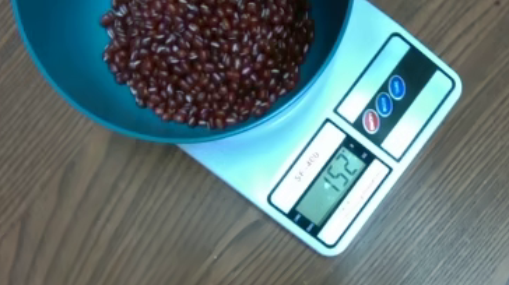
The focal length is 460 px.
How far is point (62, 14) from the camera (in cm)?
24.7
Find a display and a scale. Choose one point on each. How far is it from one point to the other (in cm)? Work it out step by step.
Display: pixel (344, 169), depth ≈ 30.1 cm
Scale: pixel (316, 166), depth ≈ 29.9 cm
Gap in the image plane ≈ 1.9 cm
Depth gap = 30.1 - 29.9 = 0.2 cm
Straight-line distance = √(gap in the image plane² + depth gap²) = √(1.9² + 0.2²) = 1.9 cm
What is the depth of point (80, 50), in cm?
25.4
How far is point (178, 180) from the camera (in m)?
0.317
